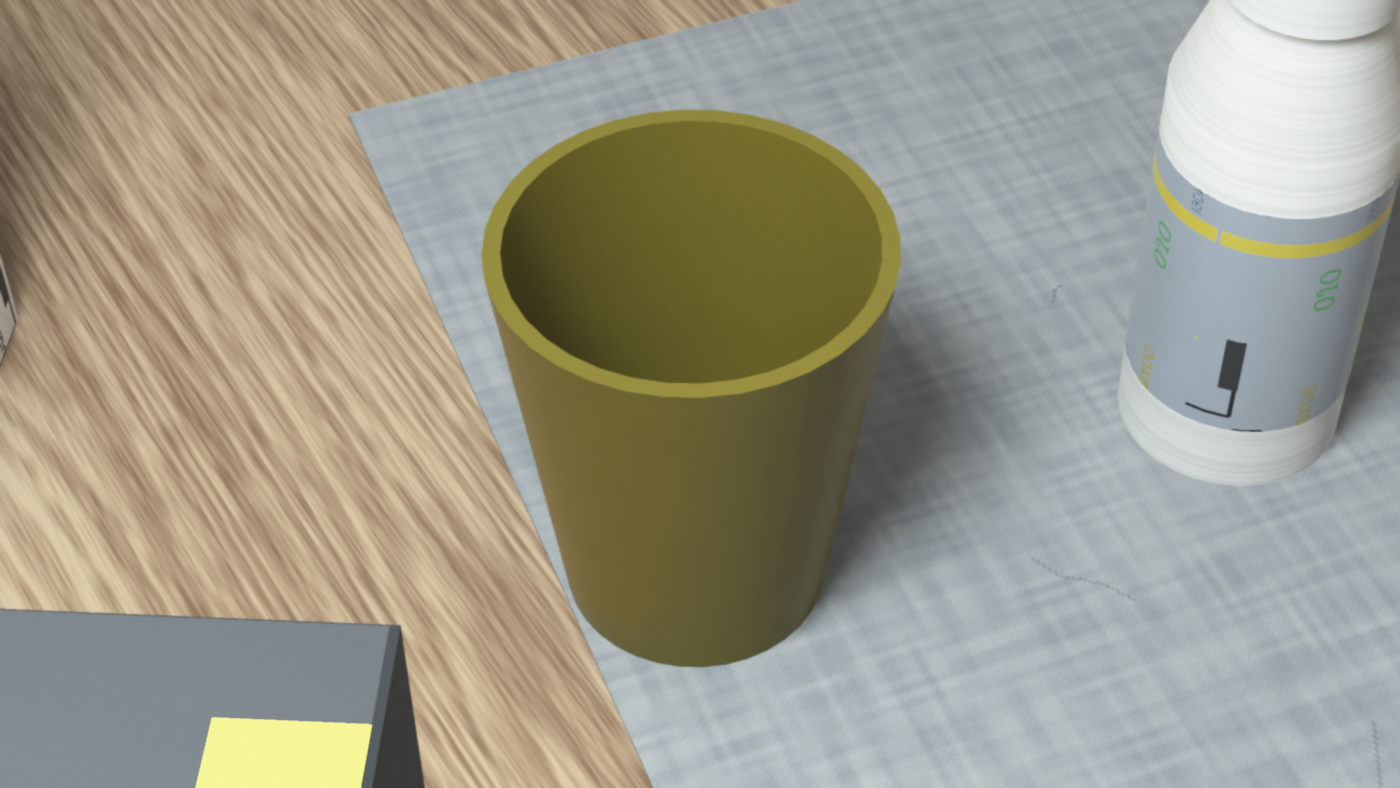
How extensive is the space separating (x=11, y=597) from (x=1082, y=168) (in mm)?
237

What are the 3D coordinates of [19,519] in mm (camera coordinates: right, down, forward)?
(-128, 24, 482)

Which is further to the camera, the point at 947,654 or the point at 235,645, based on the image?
the point at 947,654

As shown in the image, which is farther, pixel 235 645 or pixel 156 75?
pixel 156 75

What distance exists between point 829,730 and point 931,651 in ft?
0.08

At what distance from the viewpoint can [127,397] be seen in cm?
50.4

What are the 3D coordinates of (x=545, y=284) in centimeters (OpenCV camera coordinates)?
(-2.6, -1.9, 43.8)

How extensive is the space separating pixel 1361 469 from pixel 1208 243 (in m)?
0.07

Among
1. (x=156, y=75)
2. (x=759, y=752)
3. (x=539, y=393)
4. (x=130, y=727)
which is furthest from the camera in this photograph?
(x=156, y=75)

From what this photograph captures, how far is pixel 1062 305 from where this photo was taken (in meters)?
0.52

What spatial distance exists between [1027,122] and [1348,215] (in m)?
0.13

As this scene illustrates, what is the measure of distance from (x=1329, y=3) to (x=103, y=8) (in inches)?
11.73

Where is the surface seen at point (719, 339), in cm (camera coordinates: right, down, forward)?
(0.4, -1.0, 46.4)

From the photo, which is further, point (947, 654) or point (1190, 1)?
point (1190, 1)

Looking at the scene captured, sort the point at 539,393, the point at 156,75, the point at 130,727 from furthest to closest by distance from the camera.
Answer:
the point at 156,75 → the point at 539,393 → the point at 130,727

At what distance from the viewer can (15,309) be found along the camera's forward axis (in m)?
0.52

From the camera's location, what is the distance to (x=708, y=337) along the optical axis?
464 millimetres

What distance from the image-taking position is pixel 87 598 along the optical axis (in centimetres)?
46.9

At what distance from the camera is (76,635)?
0.22 m

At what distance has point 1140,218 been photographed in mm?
536

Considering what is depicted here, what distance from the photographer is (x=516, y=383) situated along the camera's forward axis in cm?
41.9

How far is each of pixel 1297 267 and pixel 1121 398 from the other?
0.200ft

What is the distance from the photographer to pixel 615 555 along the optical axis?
0.43 m
